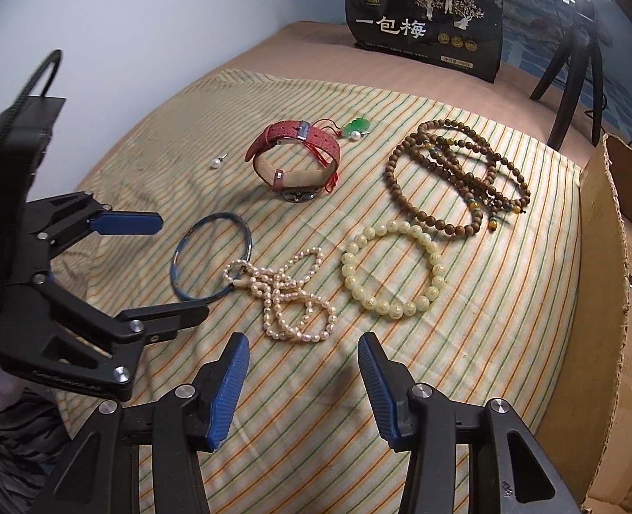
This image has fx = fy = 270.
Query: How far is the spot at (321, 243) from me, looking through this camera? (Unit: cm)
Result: 16.8
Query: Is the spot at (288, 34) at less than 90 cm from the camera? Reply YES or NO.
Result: YES
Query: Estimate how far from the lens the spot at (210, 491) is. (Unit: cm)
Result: 10.2
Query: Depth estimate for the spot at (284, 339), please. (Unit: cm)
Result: 14.3
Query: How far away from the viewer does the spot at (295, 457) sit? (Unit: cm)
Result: 10.9
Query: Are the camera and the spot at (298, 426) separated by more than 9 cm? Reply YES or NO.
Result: YES
